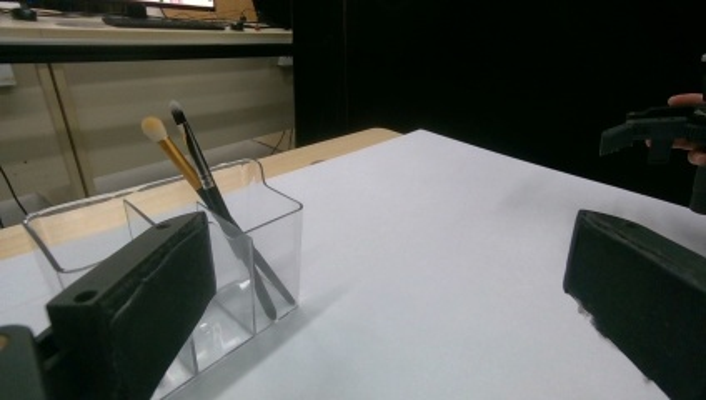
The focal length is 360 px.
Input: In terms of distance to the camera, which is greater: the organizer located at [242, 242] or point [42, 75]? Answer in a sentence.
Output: Point [42, 75] is the farther one.
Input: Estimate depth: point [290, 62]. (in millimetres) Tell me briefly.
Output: About 1848 mm.
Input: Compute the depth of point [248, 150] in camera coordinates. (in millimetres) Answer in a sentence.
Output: The depth is 2104 mm.
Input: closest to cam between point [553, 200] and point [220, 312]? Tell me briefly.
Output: Should be point [220, 312].
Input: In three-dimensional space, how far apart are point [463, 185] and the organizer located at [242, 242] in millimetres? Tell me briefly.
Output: Around 369 mm.
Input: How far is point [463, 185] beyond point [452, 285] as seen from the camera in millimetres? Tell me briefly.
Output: Something like 188 mm.
